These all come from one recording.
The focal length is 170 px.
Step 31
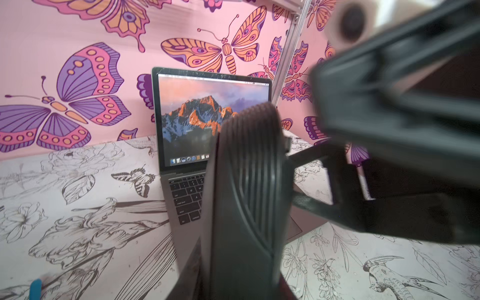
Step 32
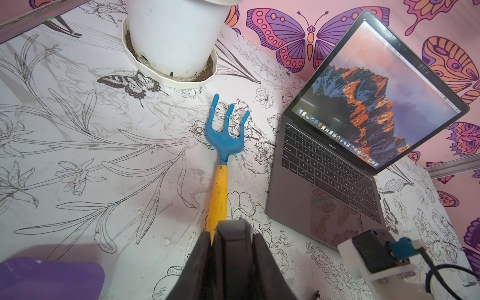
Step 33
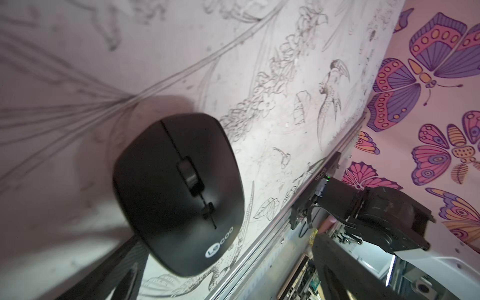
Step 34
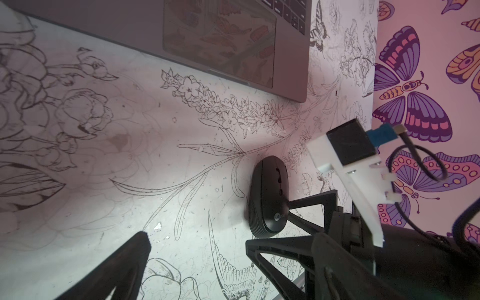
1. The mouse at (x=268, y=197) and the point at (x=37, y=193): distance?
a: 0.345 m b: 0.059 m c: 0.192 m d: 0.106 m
c
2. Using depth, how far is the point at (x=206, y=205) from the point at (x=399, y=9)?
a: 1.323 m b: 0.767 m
b
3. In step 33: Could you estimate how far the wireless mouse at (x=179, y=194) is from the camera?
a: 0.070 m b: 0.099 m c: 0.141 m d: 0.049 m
a
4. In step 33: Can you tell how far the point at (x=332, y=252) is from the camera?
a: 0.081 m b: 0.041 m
a
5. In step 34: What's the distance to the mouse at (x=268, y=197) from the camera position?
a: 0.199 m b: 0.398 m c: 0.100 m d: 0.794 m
a
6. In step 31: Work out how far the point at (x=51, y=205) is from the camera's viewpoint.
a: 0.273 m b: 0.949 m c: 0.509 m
a
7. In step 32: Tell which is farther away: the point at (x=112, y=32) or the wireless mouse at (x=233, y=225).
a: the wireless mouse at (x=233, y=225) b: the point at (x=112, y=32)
b
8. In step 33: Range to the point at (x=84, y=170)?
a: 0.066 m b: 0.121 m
a
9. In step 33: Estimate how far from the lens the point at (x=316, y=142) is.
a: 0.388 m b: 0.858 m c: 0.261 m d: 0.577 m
c
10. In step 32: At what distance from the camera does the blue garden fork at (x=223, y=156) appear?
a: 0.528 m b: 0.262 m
b
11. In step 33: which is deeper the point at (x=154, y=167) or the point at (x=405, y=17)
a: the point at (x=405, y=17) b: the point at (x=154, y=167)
a
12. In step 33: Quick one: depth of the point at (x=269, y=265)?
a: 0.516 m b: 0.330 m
b
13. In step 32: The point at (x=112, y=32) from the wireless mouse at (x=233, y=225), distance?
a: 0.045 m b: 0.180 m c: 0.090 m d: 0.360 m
d
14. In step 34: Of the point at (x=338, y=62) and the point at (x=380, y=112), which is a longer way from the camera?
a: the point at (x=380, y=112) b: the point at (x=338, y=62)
a
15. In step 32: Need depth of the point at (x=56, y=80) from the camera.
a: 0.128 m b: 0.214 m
b
